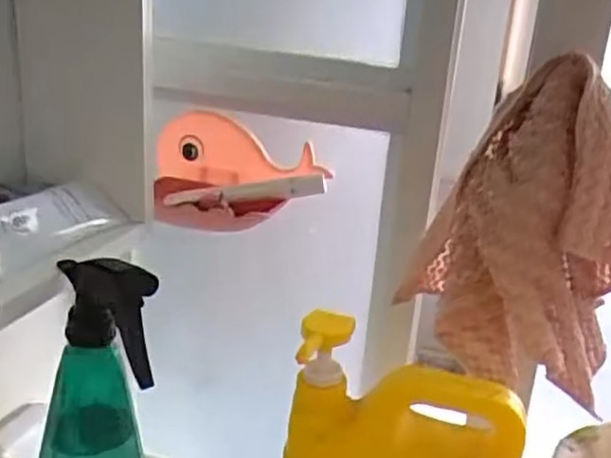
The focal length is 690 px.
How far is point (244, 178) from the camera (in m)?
0.56
